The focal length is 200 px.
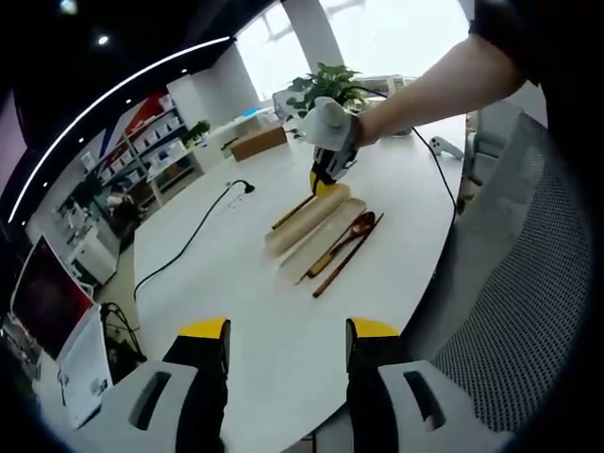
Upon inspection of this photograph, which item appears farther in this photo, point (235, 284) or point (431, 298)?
point (235, 284)

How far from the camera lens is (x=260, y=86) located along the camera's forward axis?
10.975 feet

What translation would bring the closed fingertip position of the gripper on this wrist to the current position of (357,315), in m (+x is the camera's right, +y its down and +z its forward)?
(0.089, 0.077, 0.138)

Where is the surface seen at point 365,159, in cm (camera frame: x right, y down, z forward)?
(22.3, -22.6, 60.1)

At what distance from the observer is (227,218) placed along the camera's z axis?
23.16 inches

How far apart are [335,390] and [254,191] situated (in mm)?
616

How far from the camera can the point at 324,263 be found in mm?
349

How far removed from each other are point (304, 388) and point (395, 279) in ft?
0.694

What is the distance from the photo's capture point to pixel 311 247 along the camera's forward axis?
15.33 inches

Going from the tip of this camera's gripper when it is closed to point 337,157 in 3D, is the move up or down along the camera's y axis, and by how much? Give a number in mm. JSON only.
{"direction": "up", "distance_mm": 171}

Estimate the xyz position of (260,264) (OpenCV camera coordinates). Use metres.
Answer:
(-0.077, 0.075, 0.403)

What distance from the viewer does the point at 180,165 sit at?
4.131 meters

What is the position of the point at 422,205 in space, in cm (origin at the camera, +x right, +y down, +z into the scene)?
(27.2, -5.0, 37.3)

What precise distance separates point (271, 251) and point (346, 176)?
308 millimetres

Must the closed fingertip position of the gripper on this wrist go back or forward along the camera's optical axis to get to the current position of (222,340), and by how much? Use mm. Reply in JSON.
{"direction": "back", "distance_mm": 46}

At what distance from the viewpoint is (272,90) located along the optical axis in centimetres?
326.2

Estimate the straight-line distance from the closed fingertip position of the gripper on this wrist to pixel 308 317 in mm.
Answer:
185

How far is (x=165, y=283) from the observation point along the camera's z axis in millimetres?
453

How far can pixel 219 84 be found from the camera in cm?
392.7

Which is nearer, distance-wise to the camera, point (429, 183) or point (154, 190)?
point (429, 183)

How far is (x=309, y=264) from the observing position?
0.361m

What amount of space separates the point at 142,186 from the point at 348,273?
5509 millimetres

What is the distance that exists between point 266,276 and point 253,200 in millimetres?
317

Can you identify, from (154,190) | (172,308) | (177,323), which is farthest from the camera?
(154,190)

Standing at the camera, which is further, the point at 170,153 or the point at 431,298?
the point at 170,153

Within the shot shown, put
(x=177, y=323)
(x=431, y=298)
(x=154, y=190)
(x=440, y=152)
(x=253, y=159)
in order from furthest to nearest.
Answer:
(x=154, y=190) > (x=253, y=159) > (x=440, y=152) > (x=177, y=323) > (x=431, y=298)

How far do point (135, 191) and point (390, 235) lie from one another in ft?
18.395
